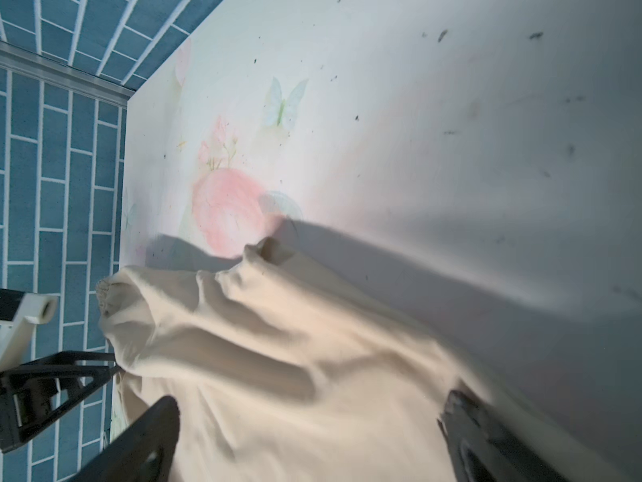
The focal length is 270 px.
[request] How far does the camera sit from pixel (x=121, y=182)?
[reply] roughly 57.9 cm
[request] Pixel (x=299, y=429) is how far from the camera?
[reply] roughly 14.4 cm
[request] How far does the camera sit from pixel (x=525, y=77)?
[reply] roughly 10.0 cm
